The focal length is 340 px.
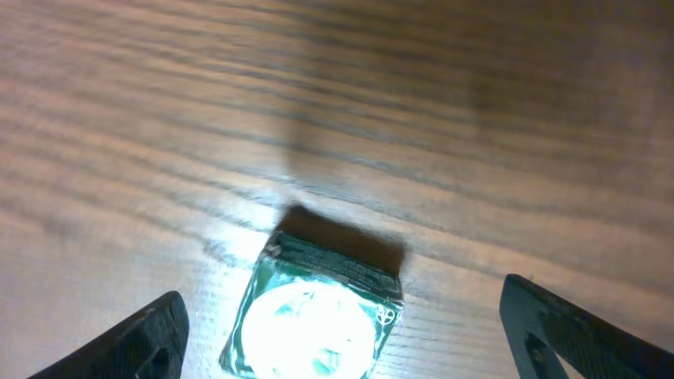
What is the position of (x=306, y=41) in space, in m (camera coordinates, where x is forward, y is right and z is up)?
(0.138, -0.011, 0.059)

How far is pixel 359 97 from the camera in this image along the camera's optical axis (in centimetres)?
14.1

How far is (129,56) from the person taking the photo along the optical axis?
145mm

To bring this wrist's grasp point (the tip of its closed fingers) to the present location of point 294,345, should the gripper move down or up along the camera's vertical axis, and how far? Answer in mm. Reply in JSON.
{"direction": "down", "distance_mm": 29}

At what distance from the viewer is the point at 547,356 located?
7.8 centimetres

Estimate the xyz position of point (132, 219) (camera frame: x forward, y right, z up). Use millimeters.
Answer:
(162, -96, -15)

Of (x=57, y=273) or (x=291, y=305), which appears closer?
(x=291, y=305)

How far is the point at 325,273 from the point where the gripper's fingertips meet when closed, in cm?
4.2

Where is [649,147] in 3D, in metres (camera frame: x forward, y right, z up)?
(0.138, 0.128, 0.016)

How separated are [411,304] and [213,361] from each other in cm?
10.7

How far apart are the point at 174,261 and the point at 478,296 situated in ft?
0.479

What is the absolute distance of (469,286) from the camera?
157 millimetres

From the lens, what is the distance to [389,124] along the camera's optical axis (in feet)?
0.470

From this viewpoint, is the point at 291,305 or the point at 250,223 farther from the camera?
the point at 250,223

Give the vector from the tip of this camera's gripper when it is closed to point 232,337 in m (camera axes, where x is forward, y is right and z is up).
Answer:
(0.047, -0.042, -0.027)

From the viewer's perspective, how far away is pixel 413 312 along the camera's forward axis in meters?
0.162

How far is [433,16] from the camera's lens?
0.434 ft

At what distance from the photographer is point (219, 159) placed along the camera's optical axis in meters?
0.152

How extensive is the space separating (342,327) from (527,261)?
0.088 metres

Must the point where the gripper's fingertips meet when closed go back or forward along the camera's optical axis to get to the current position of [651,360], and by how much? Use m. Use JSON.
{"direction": "back", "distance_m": 0.040}

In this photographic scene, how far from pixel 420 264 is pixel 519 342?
0.074 metres

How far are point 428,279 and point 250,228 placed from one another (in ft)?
0.282

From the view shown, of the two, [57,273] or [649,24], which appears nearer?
[649,24]

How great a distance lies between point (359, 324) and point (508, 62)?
0.119 m

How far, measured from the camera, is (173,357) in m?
0.085
